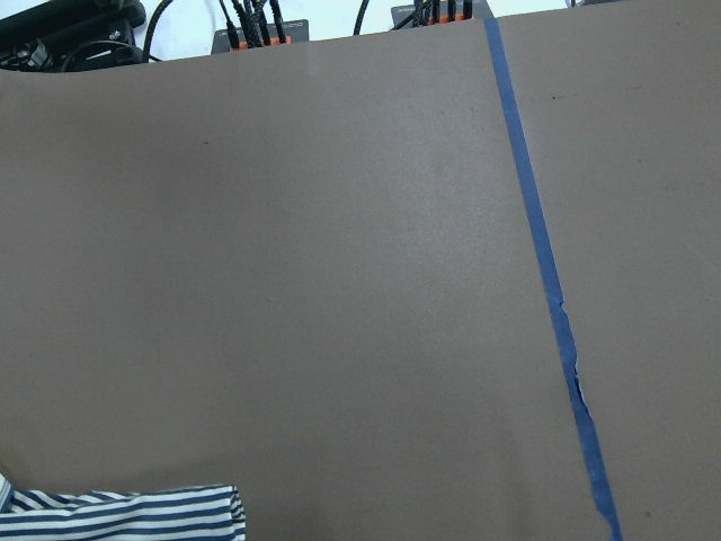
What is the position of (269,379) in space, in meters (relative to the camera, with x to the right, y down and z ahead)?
(-0.055, 0.066, 0.311)

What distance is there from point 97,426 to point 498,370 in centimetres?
23.8

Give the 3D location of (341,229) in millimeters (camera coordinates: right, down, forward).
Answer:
(-13, -26, 342)

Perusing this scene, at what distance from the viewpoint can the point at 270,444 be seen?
29.8 cm

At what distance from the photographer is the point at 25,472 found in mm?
300

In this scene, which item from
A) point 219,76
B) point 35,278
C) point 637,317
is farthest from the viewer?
point 219,76

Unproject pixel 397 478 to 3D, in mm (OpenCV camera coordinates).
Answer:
(20, 116, 289)

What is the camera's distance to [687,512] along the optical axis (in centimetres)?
27.5

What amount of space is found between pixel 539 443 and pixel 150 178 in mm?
302

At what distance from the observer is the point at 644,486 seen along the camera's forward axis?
0.28 metres

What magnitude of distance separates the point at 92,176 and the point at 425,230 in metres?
0.23

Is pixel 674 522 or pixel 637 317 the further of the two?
pixel 637 317

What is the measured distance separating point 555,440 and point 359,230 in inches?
6.72

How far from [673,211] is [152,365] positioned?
342mm

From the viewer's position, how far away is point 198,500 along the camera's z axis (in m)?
0.28

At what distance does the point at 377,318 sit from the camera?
0.32 meters

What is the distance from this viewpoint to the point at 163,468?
0.974 ft

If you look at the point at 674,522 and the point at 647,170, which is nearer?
the point at 674,522

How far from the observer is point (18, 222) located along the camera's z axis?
0.35m

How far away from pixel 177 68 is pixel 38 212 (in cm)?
14.4

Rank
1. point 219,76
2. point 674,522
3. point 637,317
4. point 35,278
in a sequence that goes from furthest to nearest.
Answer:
point 219,76 → point 35,278 → point 637,317 → point 674,522

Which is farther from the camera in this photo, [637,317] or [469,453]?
[637,317]

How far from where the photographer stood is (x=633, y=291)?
318mm
